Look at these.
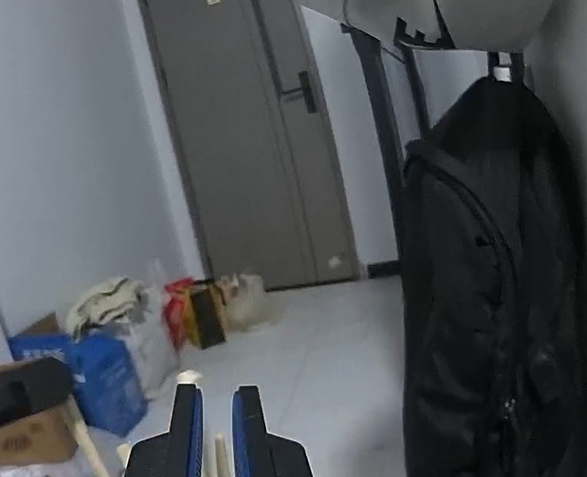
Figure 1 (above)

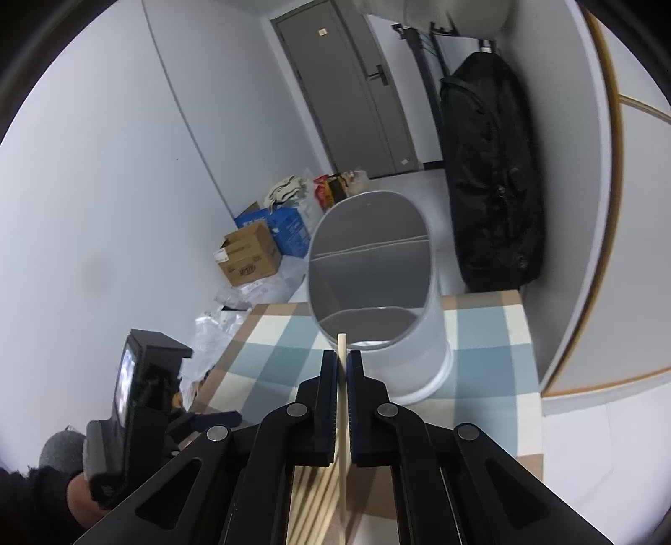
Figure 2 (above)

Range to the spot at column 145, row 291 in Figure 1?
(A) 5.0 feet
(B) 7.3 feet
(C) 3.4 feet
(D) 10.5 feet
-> (A) 5.0 feet
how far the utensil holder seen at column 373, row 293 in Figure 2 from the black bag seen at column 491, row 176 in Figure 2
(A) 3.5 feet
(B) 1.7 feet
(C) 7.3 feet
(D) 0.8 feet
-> (D) 0.8 feet
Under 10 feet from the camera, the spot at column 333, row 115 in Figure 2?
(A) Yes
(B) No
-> (A) Yes
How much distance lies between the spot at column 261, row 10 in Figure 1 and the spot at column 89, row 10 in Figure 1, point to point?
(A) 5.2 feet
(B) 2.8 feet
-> (B) 2.8 feet
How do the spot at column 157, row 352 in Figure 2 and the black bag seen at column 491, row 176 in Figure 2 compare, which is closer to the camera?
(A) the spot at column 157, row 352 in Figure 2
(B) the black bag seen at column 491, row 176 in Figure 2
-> (A) the spot at column 157, row 352 in Figure 2
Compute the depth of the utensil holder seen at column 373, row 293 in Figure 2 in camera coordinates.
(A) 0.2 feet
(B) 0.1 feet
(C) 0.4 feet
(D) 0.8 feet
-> (D) 0.8 feet
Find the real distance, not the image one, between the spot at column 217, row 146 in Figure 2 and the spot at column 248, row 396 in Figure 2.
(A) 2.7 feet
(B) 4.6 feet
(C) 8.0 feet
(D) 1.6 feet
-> (B) 4.6 feet
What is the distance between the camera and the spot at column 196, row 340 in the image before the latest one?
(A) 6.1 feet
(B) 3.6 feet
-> (A) 6.1 feet
